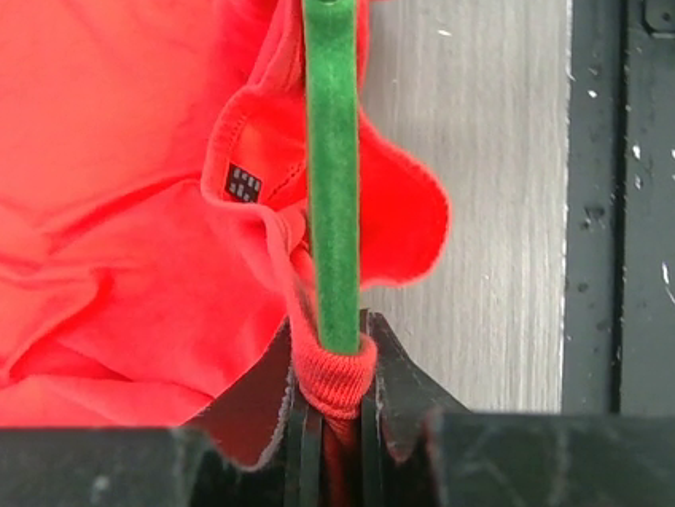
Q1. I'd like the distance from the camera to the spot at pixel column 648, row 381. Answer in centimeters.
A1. 45.5 cm.

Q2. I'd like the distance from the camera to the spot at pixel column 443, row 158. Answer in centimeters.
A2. 48.3 cm.

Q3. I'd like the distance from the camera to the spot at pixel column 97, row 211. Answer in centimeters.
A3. 50.8 cm.

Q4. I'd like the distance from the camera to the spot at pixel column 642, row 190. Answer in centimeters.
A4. 46.4 cm.

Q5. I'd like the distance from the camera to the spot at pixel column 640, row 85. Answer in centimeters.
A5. 46.8 cm.

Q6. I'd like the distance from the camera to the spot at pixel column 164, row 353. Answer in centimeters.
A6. 49.7 cm.

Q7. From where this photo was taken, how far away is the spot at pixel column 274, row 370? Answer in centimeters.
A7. 10.2 cm.

